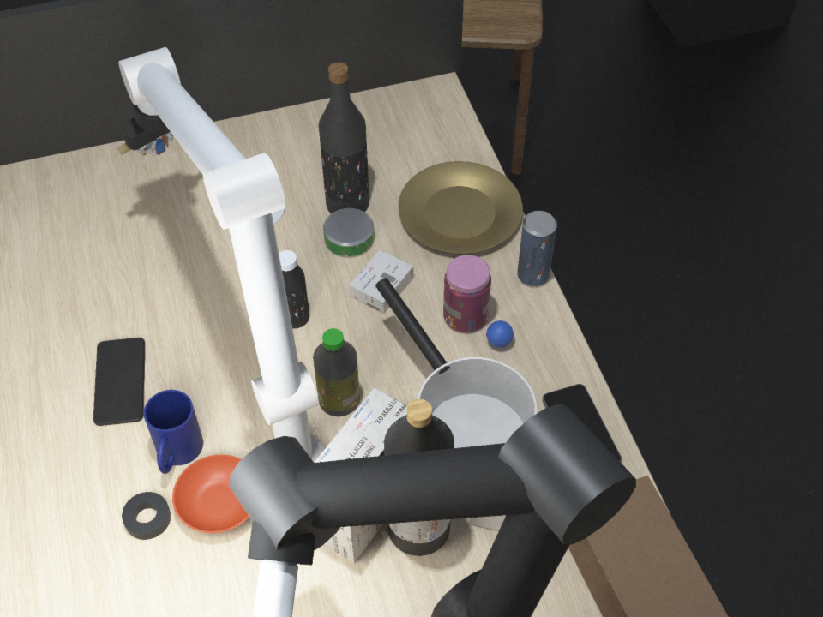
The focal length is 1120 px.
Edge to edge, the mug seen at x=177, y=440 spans 0.07 m.
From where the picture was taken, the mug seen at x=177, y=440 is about 1.58 m away.
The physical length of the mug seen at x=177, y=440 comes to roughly 0.11 m.
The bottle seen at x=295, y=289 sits 1.71 m from the camera.
